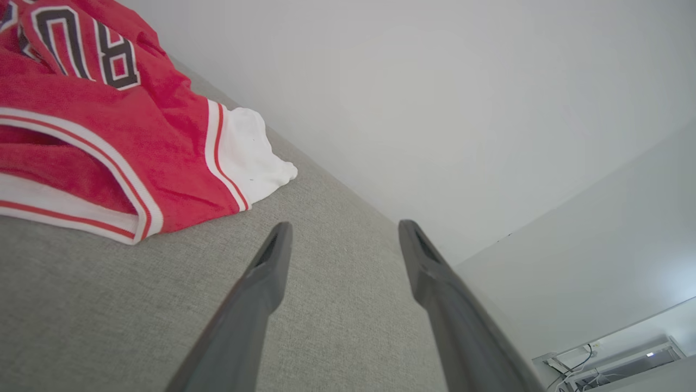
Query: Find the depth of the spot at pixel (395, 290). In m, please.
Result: roughly 0.308 metres
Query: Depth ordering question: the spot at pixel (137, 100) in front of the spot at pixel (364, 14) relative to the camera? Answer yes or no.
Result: yes
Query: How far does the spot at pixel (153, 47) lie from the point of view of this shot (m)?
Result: roughly 0.246 metres
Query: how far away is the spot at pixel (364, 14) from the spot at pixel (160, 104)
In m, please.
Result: roughly 0.365 metres
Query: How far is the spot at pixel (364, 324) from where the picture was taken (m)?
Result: roughly 0.249 metres
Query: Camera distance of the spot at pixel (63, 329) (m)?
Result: roughly 0.125 metres
